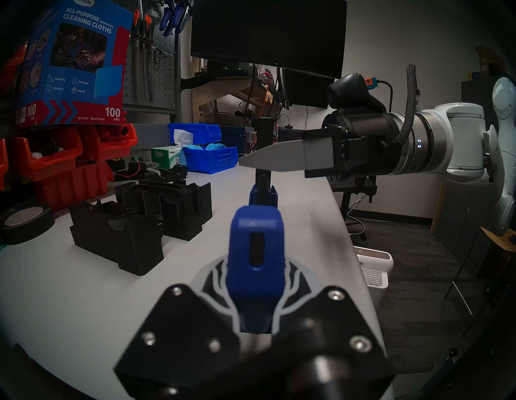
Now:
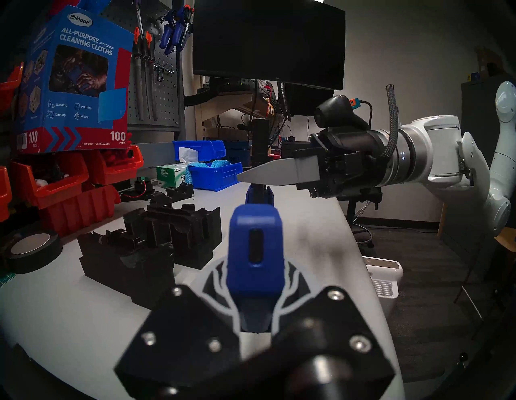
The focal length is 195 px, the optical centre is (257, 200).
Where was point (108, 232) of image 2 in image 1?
[99, 202]
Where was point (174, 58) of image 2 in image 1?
[173, 40]
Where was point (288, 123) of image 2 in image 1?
[286, 112]
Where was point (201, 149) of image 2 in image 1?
[197, 132]
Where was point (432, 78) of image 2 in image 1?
[433, 75]
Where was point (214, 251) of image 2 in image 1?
[203, 226]
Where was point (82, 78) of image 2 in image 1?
[81, 55]
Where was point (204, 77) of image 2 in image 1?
[202, 61]
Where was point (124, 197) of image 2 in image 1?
[117, 177]
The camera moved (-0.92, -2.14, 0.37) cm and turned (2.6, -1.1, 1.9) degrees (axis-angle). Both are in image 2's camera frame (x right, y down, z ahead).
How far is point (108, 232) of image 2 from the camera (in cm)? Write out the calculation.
In image 1: (99, 202)
Lens distortion: too large to triangulate
Estimated depth ≈ 21.6 cm
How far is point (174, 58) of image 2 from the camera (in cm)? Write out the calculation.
In image 1: (173, 40)
Lens distortion: too large to triangulate
Estimated depth ≈ 72.8 cm
